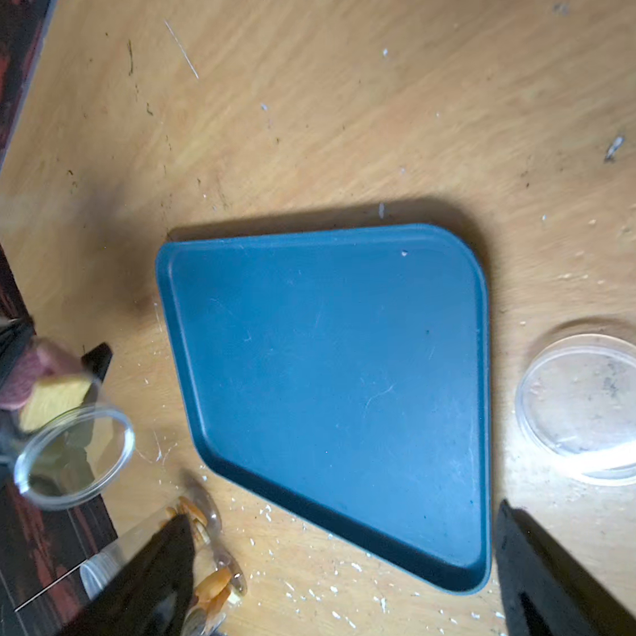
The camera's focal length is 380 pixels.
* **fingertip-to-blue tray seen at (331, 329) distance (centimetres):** 17.1
